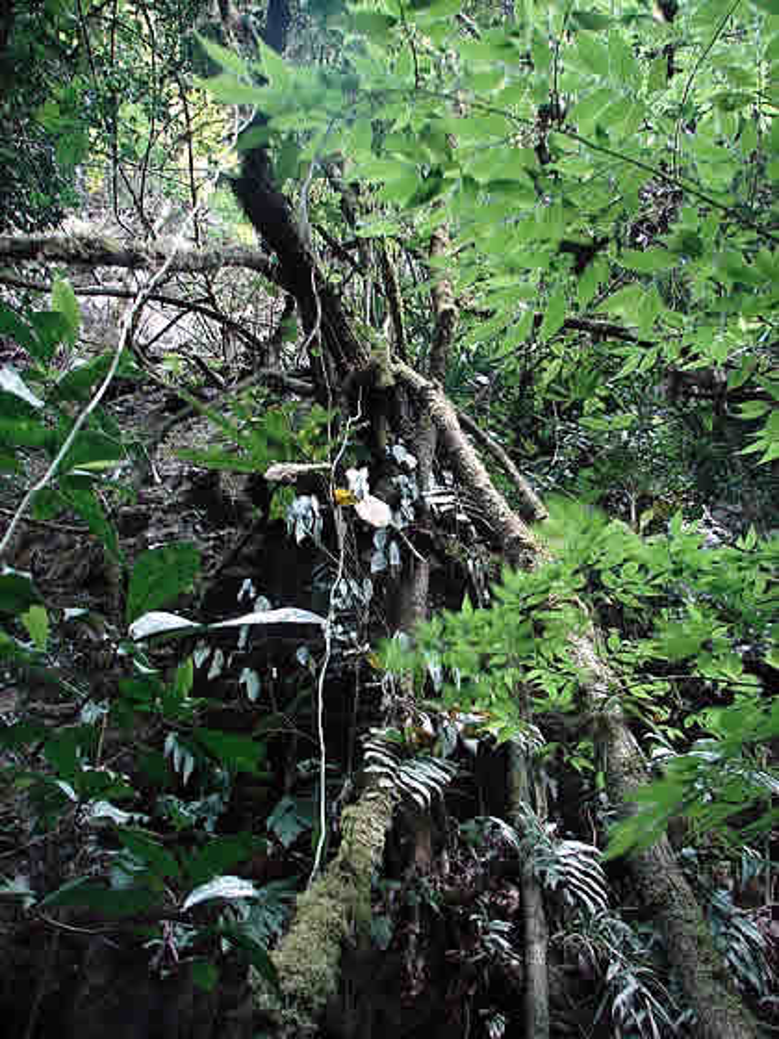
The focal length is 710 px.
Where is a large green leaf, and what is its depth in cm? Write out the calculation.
Location: (162, 577)
Edge pixels: (127, 611), (193, 546)
Apparent size = √((193 - 127)² + (611 - 546)²) = 93 px
True size ≈ 18.2 cm
Distance = focal length × true size / apparent size = 710 × 18.2 / 93 = 138.9 cm
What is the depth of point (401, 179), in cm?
172.6
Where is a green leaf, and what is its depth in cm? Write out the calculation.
Location: (101, 898)
Edge pixels: (43, 898), (158, 900)
Apparent size = √((158 - 43)² + (900 - 898)²) = 115 px
True size ≈ 21.9 cm
Distance = focal length × true size / apparent size = 710 × 21.9 / 115 = 135.2 cm
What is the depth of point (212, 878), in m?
1.408
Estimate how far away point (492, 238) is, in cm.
178.7
